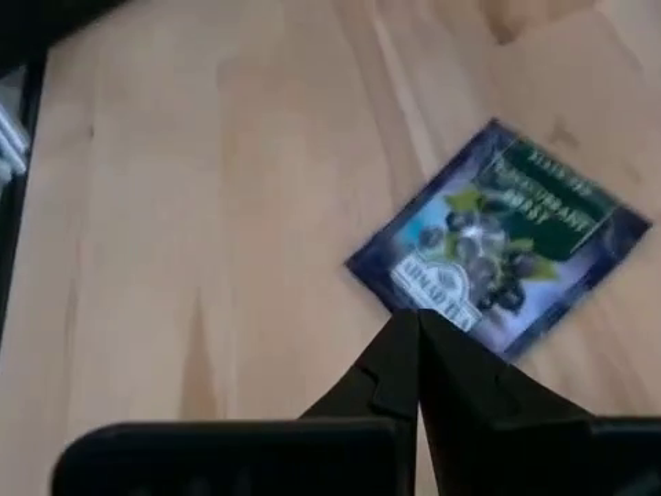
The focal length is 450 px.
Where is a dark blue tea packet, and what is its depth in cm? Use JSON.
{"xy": [499, 237], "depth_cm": 14.7}
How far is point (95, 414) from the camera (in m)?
0.184
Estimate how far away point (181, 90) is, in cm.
24.4
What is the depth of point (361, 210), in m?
0.173
